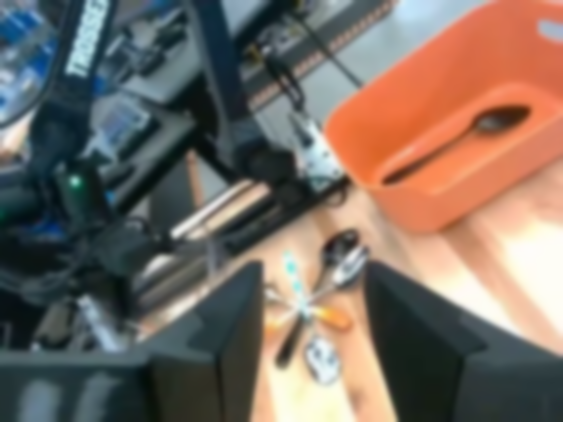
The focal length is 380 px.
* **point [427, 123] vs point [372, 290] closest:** point [372, 290]
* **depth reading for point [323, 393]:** 16.1 inches
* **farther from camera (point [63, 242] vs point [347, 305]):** point [63, 242]
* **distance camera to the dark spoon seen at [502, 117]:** 19.0 inches
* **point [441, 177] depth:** 19.3 inches
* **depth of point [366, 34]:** 111.0 inches
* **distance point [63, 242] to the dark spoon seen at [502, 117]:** 24.6 inches
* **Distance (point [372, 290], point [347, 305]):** 14.9 inches
